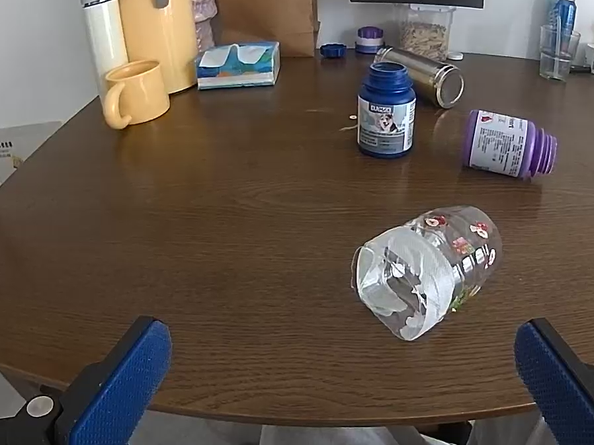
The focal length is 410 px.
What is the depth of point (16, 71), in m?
0.850
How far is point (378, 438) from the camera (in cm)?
34.9
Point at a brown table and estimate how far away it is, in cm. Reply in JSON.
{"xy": [211, 204], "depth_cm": 38.5}
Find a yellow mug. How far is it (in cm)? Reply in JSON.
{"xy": [135, 91], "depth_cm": 51.8}
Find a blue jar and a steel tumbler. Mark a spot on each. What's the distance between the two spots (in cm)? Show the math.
Blue jar: pixel (385, 118), depth: about 42.2 cm
Steel tumbler: pixel (424, 75), depth: about 55.7 cm
Difference in the image plane: about 11.9 cm
Depth difference = 55.7 - 42.2 = 13.5 cm
Distance = sqrt(difference in the image plane^2 + depth difference^2) = sqrt(11.9^2 + 13.5^2) = 18.0 cm
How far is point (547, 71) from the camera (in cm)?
72.3
